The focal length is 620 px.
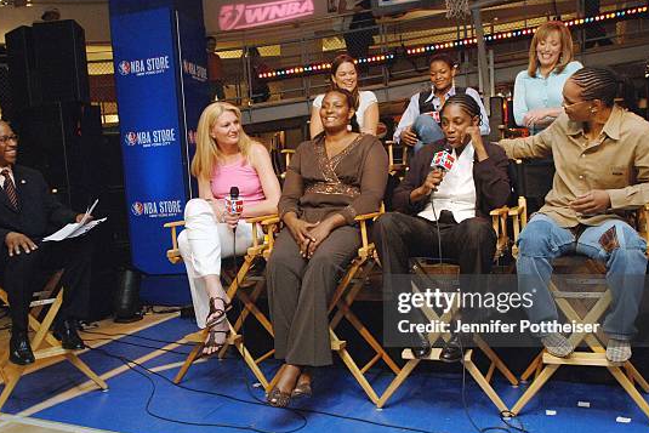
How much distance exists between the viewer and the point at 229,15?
13857 mm

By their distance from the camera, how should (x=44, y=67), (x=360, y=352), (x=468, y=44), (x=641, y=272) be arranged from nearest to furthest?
(x=641, y=272)
(x=360, y=352)
(x=44, y=67)
(x=468, y=44)

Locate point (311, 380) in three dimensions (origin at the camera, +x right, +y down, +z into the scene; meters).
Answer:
(-0.07, 0.84, 3.16)

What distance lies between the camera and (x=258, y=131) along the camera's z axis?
11243 millimetres

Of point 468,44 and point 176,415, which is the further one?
point 468,44

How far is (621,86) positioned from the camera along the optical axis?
129 inches

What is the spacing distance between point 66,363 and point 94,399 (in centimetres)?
90

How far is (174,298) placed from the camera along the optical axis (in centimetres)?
557

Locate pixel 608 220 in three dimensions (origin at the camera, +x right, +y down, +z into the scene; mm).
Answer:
(1308, 17, 2865)

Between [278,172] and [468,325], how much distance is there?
2.97 m

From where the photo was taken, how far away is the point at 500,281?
3.17 meters

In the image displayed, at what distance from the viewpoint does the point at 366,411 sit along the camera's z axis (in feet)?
9.81

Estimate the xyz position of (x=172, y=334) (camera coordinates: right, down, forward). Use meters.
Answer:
(-1.14, 0.89, 4.63)

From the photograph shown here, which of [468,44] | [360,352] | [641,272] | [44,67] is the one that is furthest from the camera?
[468,44]

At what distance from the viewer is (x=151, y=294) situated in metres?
5.65

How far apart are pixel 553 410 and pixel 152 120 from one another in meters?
4.14

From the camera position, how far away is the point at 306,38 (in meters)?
9.00

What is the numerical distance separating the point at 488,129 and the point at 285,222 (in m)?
1.74

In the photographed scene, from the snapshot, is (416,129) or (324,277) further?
(416,129)

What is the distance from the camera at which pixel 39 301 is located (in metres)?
3.44

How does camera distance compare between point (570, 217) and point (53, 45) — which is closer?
point (570, 217)

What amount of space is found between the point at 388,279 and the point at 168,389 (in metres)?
1.44

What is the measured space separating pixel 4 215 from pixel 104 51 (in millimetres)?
11621
